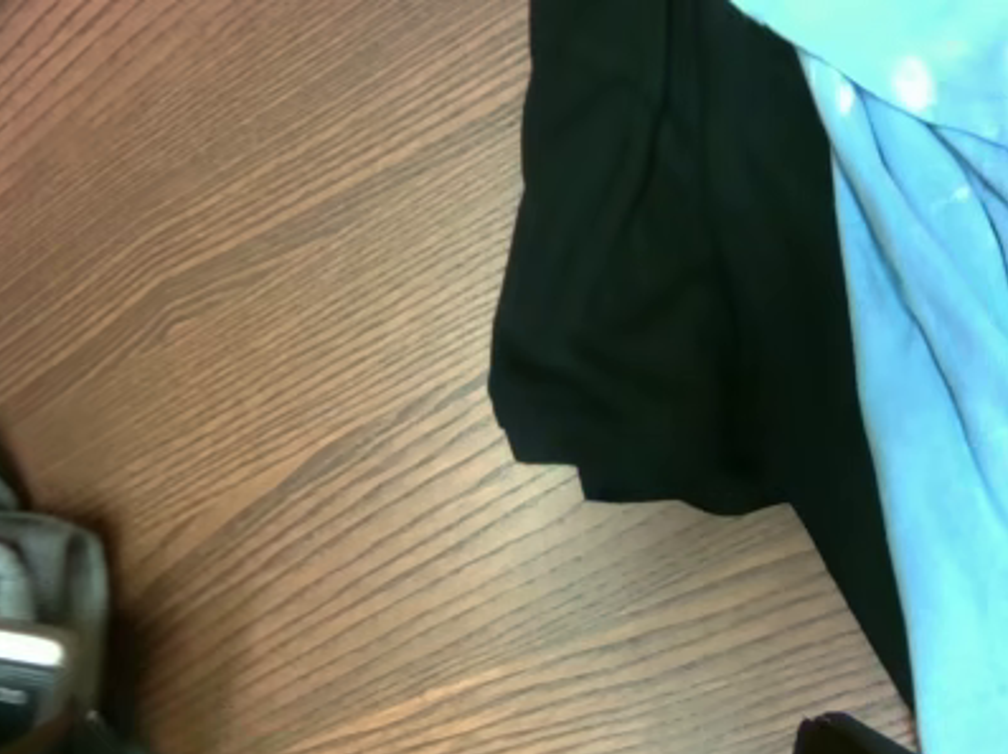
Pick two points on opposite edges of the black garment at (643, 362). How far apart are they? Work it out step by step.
Actual span ≈ 13.4 cm
Endpoints: (490, 386), (849, 330)
Apparent span = √((849 − 490)² + (386 − 330)²) = 363 px
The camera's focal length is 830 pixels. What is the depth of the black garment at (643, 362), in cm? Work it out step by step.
Depth = focal length × actual span / apparent span = 830 × 13.4 / 363 = 30.6 cm
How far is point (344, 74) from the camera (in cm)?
34.5
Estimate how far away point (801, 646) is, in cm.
32.8
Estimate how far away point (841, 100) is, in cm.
27.6
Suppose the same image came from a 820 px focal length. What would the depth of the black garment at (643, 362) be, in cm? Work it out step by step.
Depth = focal length × actual span / apparent span = 820 × 13.4 / 363 = 30.3 cm
